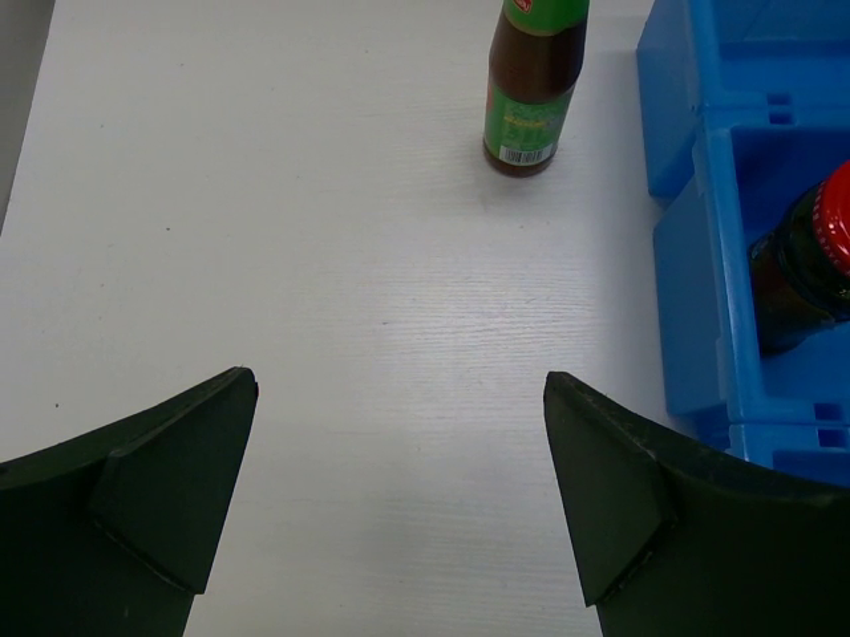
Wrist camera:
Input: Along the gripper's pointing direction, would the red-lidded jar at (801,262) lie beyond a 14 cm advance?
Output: Nope
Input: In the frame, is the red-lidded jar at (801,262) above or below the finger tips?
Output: Above
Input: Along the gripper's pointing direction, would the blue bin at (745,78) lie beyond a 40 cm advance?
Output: Nope
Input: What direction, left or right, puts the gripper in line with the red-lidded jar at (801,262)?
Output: right
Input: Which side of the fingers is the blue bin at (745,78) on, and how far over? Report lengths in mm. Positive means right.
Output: +246
